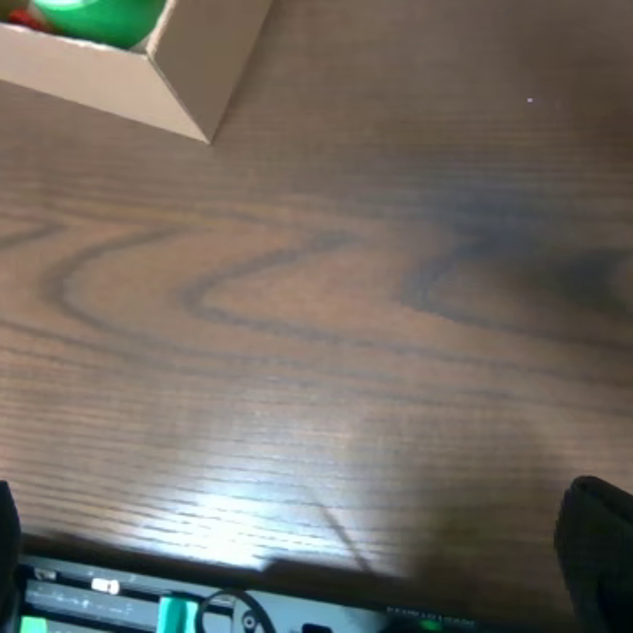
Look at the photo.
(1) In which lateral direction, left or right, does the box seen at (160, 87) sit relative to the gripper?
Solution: Easy: left.
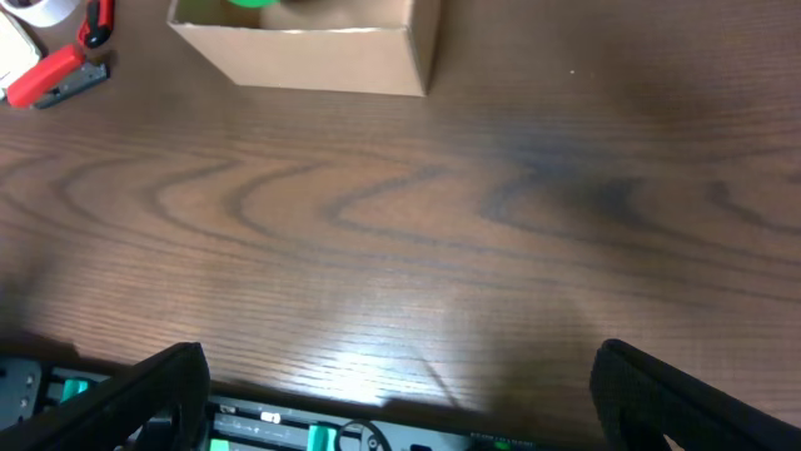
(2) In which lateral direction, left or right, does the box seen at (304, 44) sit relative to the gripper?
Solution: Easy: left.
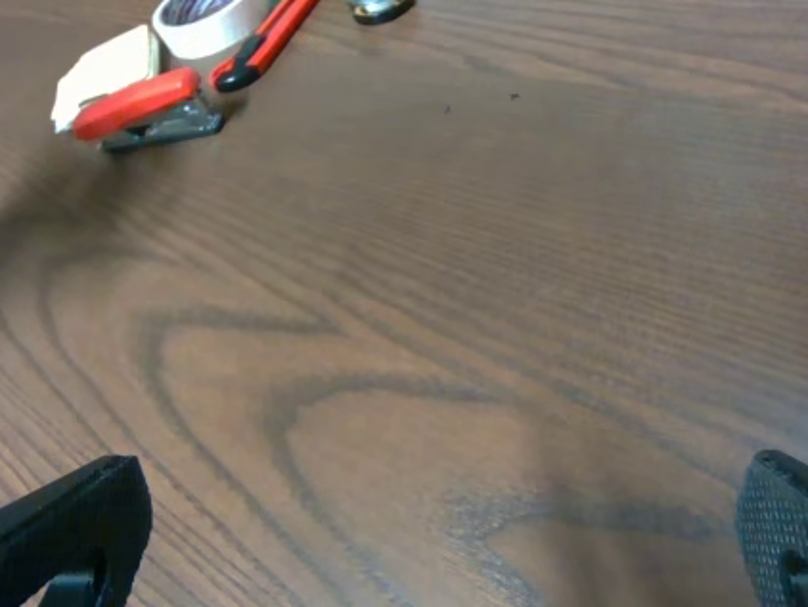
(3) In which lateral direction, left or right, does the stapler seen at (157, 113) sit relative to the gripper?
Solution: Easy: left.
